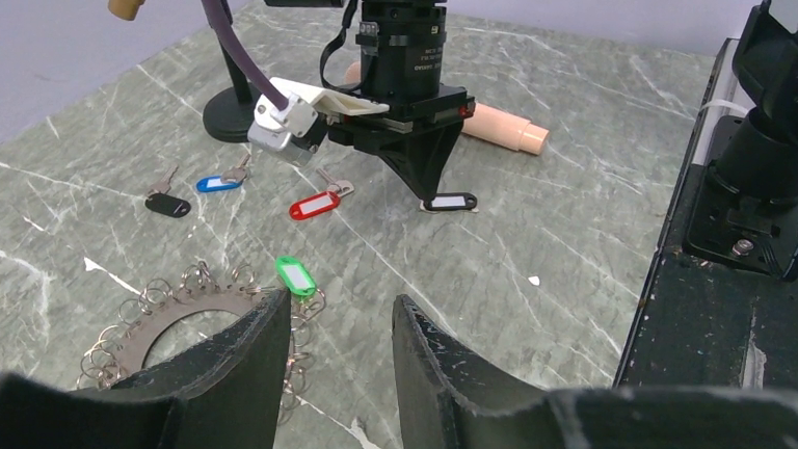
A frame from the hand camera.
Operator: Which side should I shove the blue-tagged key located at (209, 185) from, left or right, so it slides out of the frame across the closer side edge? Answer in JSON.
Robot: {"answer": "right"}
Operator: If I'm facing the camera, should I look to my left or right of the red-tagged key located at (313, 206) to find the black-tagged key located at (163, 203)? Answer in JSON.
Robot: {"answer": "right"}
Operator: From the camera's view, can you rule out the black-tagged key located at (163, 203) being to the right of the green-tagged key located at (294, 275)? Answer in JSON.
Robot: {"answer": "yes"}
